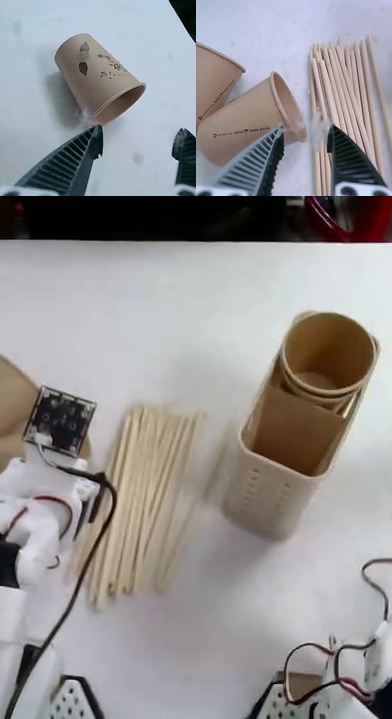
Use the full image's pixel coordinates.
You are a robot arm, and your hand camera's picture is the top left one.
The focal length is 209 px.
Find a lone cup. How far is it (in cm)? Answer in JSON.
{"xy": [97, 77], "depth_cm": 18.4}
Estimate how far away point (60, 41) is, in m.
0.256
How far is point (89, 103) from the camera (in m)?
0.183
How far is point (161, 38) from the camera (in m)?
0.340
